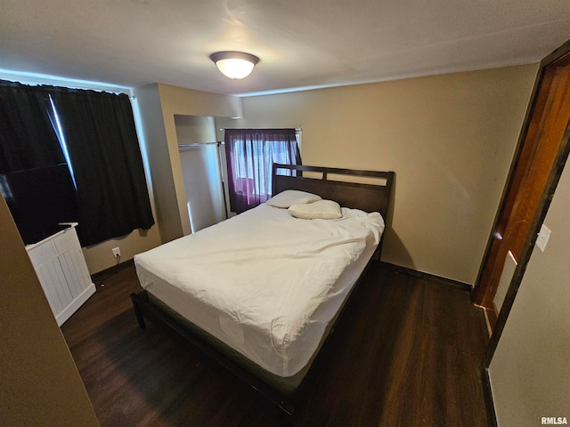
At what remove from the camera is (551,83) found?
1740mm

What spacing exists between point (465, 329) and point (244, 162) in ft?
11.1

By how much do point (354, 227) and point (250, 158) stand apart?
2077 mm

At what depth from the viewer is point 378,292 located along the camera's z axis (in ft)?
8.46

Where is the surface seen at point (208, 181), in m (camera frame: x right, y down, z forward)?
(-1.31, -0.54, 4.00)

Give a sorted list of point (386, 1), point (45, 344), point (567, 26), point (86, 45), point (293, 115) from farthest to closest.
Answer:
point (293, 115) > point (86, 45) > point (567, 26) > point (386, 1) > point (45, 344)

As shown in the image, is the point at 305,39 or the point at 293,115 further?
the point at 293,115

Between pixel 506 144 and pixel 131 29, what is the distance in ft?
9.71

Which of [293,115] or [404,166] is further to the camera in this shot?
[293,115]

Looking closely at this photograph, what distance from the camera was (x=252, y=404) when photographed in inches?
59.7

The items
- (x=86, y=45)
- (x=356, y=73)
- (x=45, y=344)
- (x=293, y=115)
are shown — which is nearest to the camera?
(x=45, y=344)

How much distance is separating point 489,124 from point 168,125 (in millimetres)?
3295

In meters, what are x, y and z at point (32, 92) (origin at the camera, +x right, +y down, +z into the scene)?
(-2.31, -1.10, 2.13)

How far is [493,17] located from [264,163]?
9.21ft

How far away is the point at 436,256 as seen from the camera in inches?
105

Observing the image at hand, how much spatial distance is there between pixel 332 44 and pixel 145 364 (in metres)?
2.63

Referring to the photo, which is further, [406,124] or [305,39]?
[406,124]

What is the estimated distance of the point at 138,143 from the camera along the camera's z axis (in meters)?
2.98

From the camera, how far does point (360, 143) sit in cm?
280

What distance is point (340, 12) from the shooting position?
3.53 feet

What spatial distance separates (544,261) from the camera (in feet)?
4.00

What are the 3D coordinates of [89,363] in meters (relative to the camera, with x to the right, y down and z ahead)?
(-1.51, 1.16, 1.80)

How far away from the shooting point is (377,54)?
1658mm
